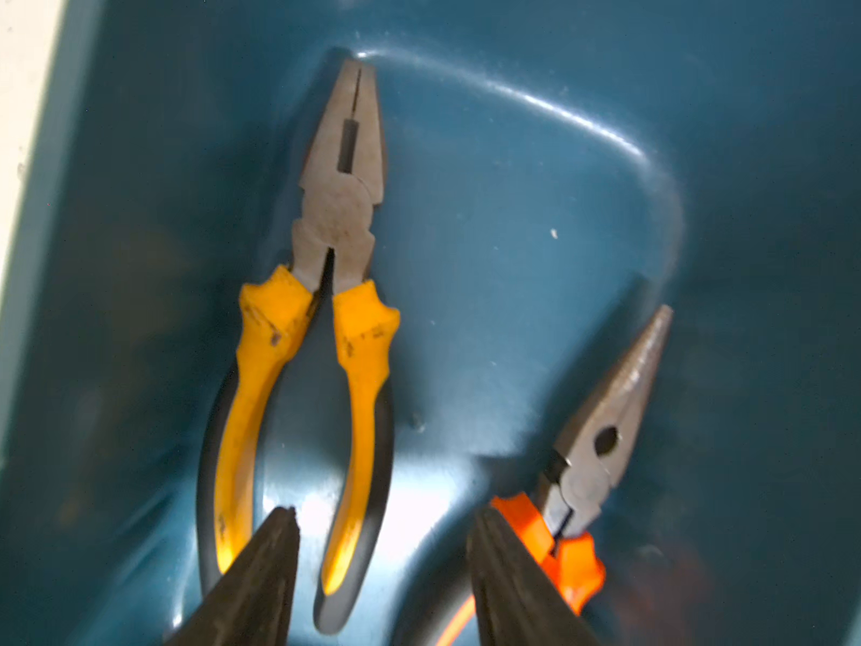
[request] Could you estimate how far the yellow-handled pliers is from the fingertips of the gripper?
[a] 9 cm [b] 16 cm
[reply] [a]
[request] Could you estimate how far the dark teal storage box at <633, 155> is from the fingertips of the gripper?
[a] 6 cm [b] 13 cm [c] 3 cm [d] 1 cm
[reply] [b]
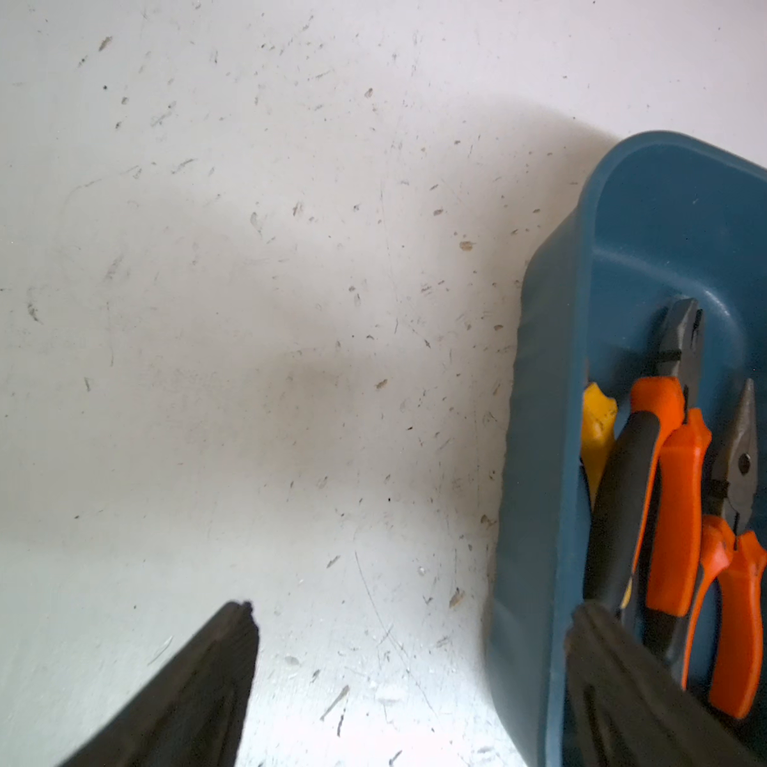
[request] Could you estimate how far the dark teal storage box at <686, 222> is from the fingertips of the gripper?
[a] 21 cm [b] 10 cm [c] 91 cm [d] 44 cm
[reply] [a]
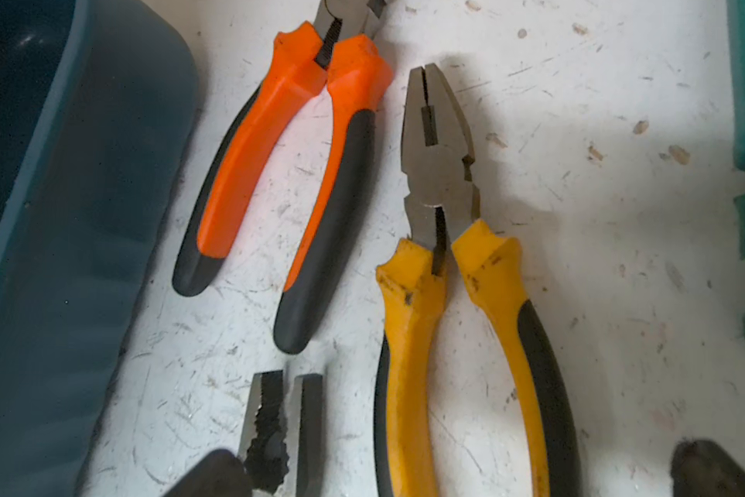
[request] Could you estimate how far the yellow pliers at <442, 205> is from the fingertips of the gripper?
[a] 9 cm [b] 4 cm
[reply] [a]
